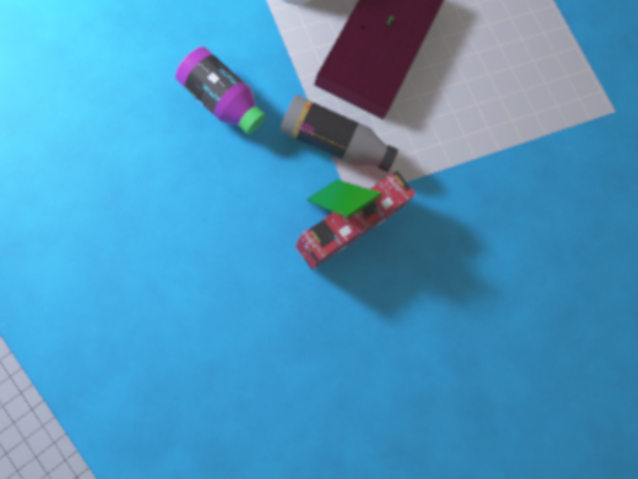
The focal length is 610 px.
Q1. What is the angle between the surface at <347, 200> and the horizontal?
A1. About 57°

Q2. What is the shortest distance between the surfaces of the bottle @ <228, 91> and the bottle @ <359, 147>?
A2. About 0.9 inches

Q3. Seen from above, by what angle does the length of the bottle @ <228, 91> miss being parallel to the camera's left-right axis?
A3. About 43°

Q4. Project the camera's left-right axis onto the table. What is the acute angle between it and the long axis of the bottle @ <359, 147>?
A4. About 23°

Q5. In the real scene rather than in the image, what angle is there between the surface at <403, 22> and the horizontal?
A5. About 1°

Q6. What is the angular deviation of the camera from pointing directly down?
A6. About 17°

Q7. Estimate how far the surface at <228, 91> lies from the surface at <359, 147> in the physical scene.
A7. About 6.2 inches

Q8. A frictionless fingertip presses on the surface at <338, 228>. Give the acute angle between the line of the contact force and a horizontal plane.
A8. About 90°

